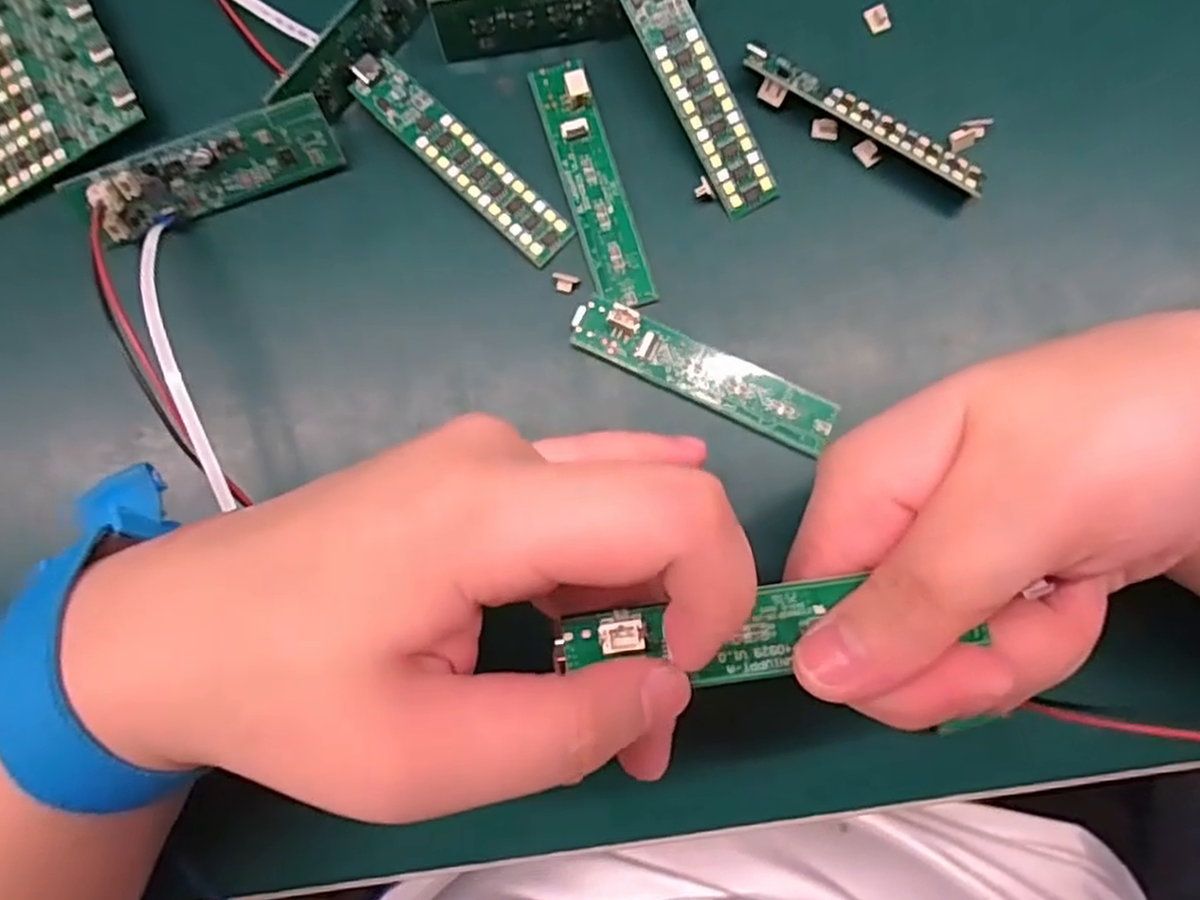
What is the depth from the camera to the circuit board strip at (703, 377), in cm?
22.8
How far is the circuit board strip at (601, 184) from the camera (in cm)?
23.4
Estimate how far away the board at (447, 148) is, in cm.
23.5
